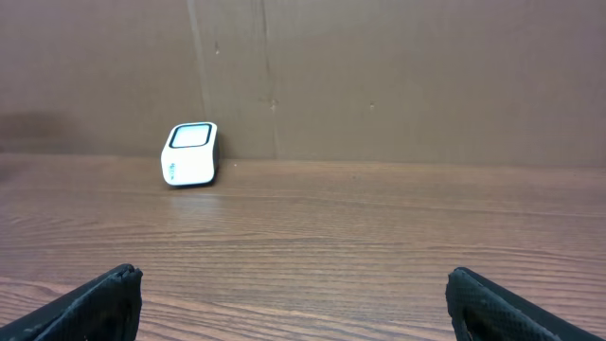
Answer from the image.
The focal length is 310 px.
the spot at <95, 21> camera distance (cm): 60.5
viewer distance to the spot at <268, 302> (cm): 31.8
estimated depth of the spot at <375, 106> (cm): 57.9
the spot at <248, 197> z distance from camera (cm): 51.8
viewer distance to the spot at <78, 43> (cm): 63.2
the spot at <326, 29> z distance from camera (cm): 53.8
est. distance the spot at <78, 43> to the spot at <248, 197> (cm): 49.9
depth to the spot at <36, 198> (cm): 54.9
